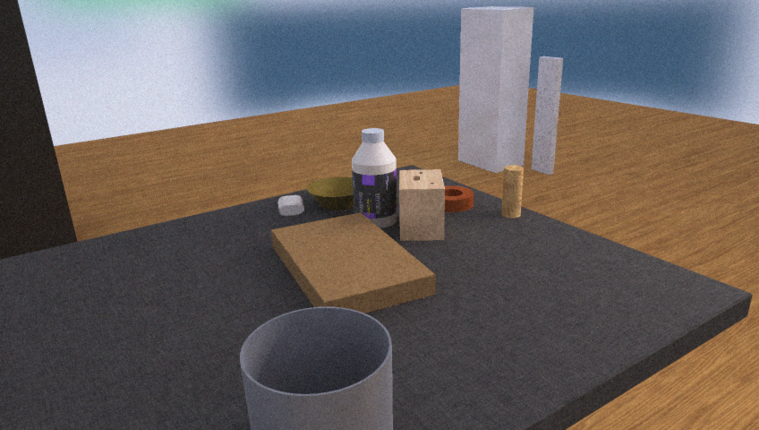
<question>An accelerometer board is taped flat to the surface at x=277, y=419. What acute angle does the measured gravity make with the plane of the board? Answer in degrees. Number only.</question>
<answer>1</answer>
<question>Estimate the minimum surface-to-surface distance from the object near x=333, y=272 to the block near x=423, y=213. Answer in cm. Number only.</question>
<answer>2.9</answer>
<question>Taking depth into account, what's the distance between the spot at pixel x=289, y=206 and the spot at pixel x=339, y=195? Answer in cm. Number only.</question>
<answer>10.0</answer>
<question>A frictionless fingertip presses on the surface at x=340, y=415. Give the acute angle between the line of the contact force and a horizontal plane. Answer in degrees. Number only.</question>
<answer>1</answer>
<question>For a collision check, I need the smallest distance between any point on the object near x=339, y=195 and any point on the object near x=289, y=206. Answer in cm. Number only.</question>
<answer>1.5</answer>
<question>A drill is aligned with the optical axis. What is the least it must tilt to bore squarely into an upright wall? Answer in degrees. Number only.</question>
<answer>22</answer>
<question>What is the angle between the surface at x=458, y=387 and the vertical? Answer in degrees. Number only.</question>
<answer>90</answer>
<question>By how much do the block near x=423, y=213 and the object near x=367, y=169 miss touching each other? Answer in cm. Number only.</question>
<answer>0.4</answer>
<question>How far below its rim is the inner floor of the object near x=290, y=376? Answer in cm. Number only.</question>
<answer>8.2</answer>
